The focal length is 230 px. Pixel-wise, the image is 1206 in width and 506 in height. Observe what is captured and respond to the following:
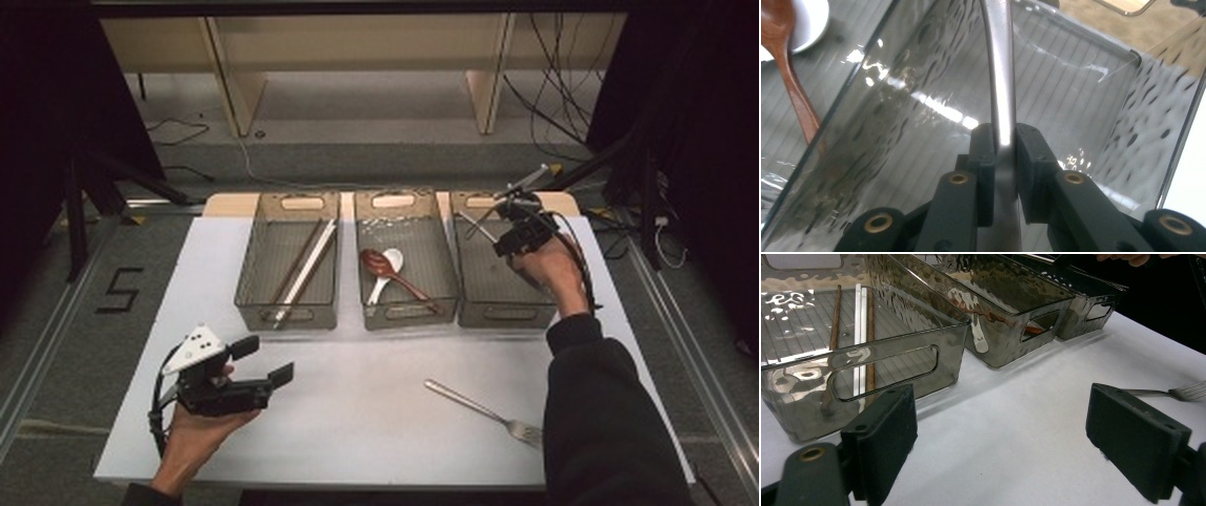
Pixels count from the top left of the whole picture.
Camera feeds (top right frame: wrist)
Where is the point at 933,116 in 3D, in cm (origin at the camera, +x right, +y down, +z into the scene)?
(-4.1, -0.8, 18.9)

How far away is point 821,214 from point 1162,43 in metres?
0.28

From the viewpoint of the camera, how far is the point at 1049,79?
202 millimetres

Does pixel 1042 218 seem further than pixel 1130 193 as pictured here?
No

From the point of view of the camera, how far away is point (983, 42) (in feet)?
0.67

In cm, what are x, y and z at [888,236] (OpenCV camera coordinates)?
(-2.1, 2.4, 4.9)

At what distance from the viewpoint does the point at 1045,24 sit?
21.1 cm

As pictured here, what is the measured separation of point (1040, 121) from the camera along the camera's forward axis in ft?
0.64

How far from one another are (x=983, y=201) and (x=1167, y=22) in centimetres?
20.3

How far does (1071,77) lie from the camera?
204mm

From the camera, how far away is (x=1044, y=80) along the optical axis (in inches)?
7.93

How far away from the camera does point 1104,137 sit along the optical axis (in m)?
0.20

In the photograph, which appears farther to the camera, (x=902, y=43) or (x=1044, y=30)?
(x=1044, y=30)

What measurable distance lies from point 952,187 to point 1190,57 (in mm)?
178

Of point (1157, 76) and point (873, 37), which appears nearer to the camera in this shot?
point (873, 37)

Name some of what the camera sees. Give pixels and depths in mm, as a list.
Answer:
- metal utensil (999, 79): 85 mm

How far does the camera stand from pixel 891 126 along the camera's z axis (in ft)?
0.52

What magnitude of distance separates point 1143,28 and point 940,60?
0.548ft
